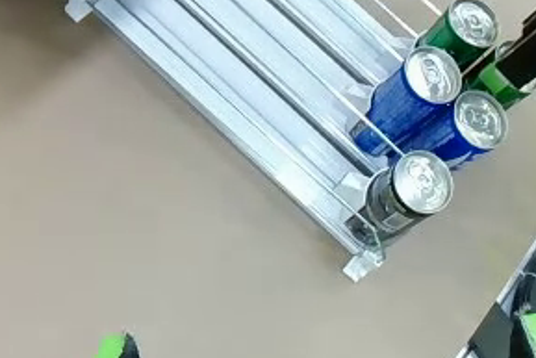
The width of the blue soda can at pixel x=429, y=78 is 0.047 m.
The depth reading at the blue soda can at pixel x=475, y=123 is 0.533 m.
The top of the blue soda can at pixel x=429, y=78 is 0.142 m above the tabletop.
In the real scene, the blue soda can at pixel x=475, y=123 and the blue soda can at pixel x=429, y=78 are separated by 0.053 m, point to point.
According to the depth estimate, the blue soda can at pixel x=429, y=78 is 0.535 m from the camera.
